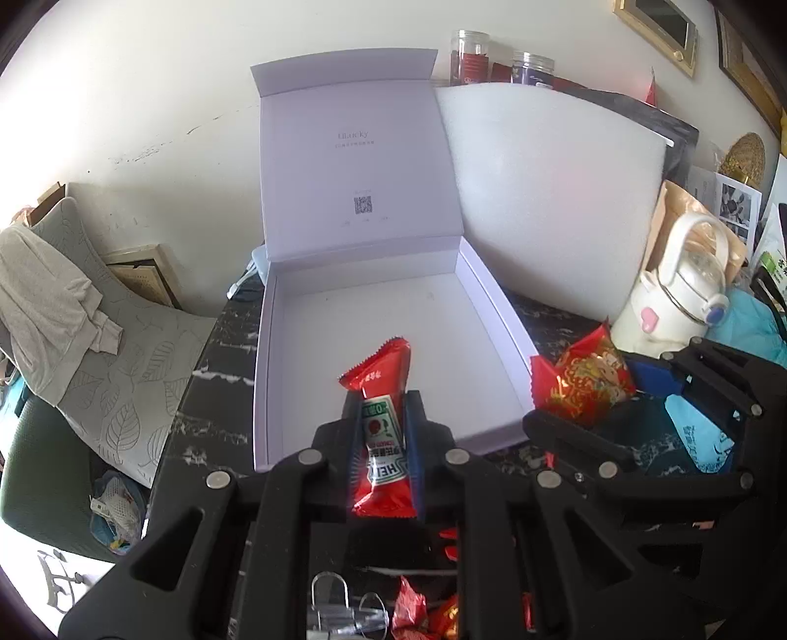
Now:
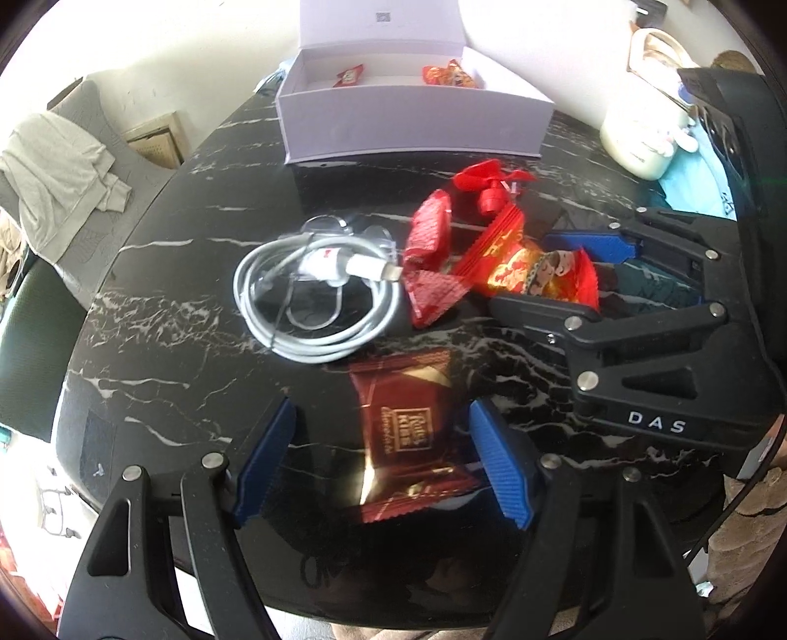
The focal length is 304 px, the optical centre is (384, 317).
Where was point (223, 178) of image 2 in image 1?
hidden
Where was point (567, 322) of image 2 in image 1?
moved
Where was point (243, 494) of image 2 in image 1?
on the gripper
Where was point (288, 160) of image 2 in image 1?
hidden
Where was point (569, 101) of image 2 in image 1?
[579, 291]
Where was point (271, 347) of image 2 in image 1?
out of view
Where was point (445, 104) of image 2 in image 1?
hidden
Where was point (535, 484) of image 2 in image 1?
on the gripper
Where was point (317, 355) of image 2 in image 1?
out of view
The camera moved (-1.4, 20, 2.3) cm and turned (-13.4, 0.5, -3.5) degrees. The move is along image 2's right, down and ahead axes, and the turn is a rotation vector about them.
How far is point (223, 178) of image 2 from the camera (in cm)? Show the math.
In image 1: hidden, so can't triangulate
Depth by eye ≈ 20.3 cm
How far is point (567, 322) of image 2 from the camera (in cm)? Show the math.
In image 1: it moved, so can't triangulate
Depth by eye ≈ 10.0 cm
